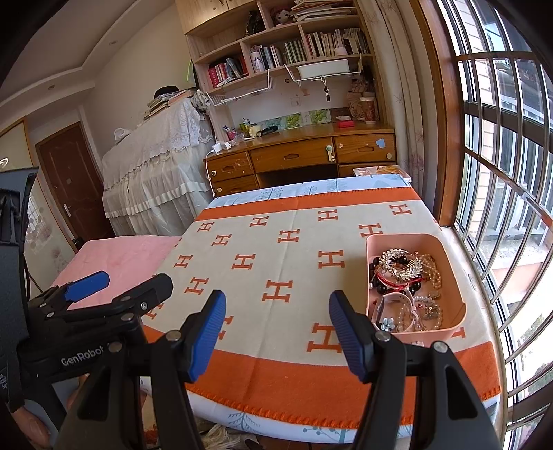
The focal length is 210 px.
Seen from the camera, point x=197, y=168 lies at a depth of 1.364 meters.
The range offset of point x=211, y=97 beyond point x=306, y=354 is 0.976 meters.
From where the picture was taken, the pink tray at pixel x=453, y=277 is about 0.203 meters away.
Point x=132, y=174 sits 1.480 meters from the camera.
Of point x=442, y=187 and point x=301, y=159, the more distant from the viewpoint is point x=301, y=159.
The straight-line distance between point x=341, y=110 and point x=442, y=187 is 0.963 meters.
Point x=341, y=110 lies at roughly 1.299 meters from the camera.
